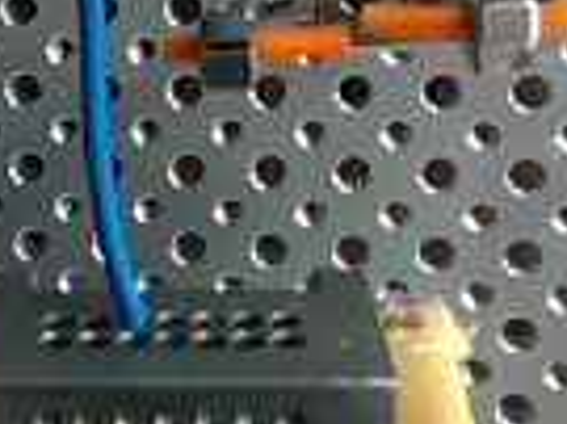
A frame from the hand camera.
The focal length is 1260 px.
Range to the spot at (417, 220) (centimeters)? Maybe 30.7 centimeters.
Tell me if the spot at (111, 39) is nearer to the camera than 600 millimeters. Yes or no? yes
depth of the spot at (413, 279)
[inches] 12.3 inches, roughly.
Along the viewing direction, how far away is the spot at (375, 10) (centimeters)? 13.2 centimeters, roughly.
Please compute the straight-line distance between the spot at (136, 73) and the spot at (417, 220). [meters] Somewhere around 0.076 meters.
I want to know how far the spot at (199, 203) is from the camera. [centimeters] Depth: 30.8 centimeters.
